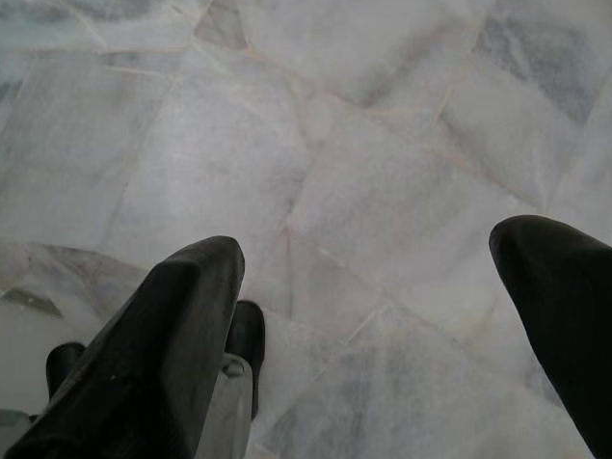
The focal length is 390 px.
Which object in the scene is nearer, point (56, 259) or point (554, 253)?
point (554, 253)

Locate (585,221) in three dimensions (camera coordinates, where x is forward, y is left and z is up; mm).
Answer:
(701, -502, 15)

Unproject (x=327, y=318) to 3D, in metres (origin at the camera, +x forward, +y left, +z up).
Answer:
(0.657, -0.036, -0.148)

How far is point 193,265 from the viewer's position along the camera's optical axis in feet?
0.242

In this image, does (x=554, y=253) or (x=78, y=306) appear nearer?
(x=554, y=253)

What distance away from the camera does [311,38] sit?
2.250 ft

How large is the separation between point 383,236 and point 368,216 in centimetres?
4.2

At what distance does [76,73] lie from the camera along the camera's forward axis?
66.4 centimetres

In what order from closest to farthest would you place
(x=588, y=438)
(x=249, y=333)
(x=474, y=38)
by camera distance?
(x=588, y=438)
(x=249, y=333)
(x=474, y=38)

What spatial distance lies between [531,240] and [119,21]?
2.575ft

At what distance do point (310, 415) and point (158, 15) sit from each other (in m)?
0.728

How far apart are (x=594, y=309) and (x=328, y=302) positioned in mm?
603

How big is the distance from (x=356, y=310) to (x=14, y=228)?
57.8cm

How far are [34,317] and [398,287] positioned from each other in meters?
0.597

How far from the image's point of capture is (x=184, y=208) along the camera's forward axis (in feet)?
2.156

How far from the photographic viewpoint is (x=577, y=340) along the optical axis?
0.230ft

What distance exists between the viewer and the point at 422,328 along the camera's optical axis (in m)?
0.665

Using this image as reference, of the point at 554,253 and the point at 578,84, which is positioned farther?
the point at 578,84

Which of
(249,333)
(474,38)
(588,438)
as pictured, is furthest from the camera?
(474,38)

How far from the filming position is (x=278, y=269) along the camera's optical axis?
0.657 m

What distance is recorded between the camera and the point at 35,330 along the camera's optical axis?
63.2cm

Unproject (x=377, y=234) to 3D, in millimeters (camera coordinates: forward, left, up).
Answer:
(669, -122, -9)

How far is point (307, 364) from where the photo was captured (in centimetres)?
65.2
